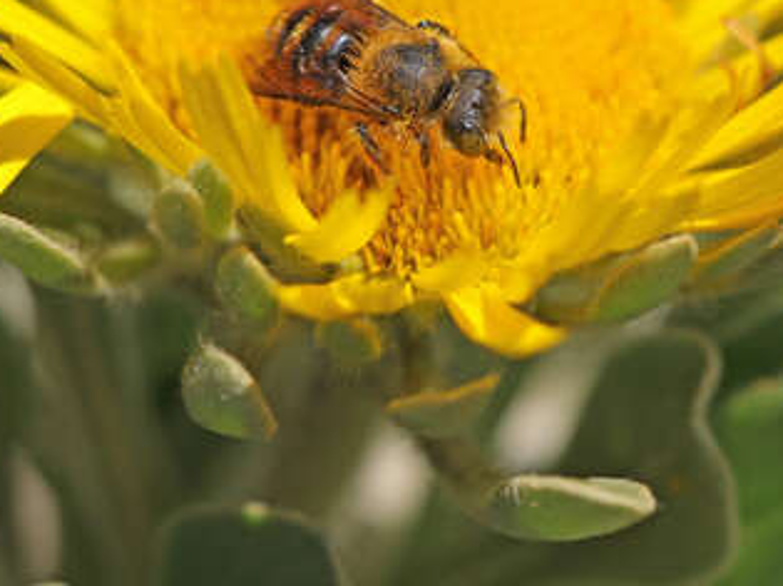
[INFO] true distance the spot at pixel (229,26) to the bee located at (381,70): 1.0 cm
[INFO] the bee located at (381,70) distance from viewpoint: 13.0 cm
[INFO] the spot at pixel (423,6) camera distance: 14.0 cm
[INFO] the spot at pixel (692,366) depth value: 13.9 cm
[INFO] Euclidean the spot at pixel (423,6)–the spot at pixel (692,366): 2.2 cm
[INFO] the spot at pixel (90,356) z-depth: 14.9 cm
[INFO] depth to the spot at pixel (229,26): 13.7 cm
